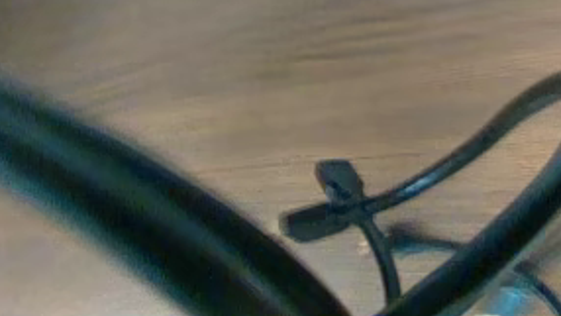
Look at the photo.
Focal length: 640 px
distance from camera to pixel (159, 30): 0.56m
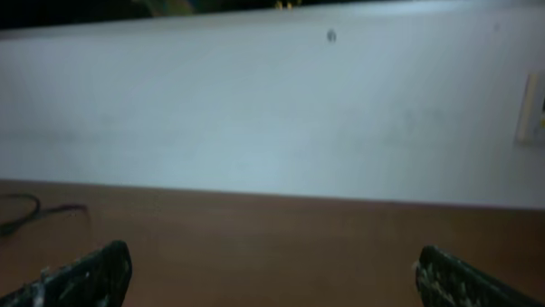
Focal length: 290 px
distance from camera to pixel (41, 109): 0.74m
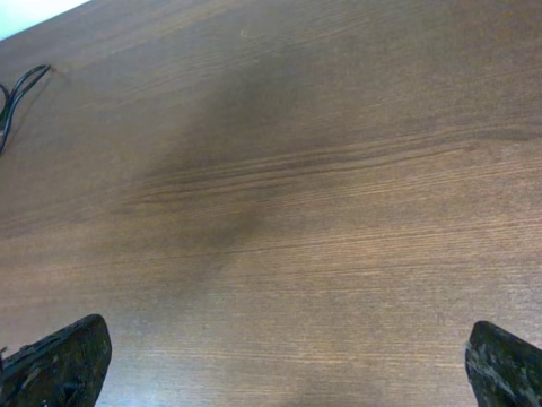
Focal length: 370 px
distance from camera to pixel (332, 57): 0.42m
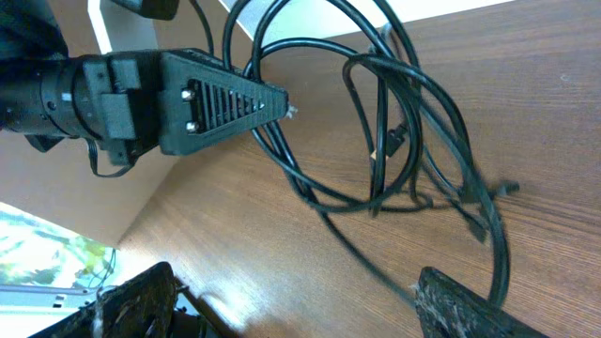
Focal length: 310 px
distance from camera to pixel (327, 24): 0.84m
